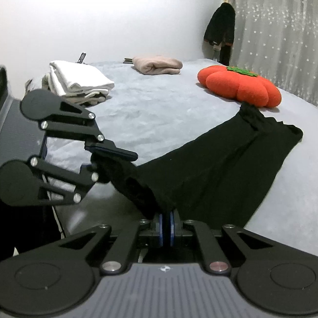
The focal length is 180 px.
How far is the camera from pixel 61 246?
0.067m

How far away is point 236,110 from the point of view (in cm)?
54.8

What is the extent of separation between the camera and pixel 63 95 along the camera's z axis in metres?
0.421

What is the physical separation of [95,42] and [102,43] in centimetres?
7.6

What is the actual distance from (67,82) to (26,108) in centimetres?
33.0

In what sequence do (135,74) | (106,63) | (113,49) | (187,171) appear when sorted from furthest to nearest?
(113,49) > (106,63) > (135,74) > (187,171)

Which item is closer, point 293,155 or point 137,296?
point 137,296

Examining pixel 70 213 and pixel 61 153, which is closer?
pixel 70 213

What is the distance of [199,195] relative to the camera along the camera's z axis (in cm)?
23.3

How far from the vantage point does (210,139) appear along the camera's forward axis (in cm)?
35.6

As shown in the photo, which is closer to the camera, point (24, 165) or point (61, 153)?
point (24, 165)

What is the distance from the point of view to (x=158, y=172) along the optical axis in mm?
267

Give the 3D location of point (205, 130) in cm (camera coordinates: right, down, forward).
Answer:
(10.4, -6.5, 40.2)

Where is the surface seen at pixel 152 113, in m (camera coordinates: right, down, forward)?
(-0.017, -0.116, 0.454)

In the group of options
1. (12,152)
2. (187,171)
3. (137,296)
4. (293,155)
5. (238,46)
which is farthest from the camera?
(238,46)

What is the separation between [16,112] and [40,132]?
40mm

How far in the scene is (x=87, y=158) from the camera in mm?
290

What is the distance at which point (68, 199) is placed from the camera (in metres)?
0.149

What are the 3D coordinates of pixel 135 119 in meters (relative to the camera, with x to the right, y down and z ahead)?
(-0.055, -0.093, 0.420)

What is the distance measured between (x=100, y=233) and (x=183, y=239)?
0.148 ft

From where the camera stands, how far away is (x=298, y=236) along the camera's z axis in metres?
0.180

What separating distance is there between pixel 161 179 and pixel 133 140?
0.393ft

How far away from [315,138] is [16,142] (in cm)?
77.3
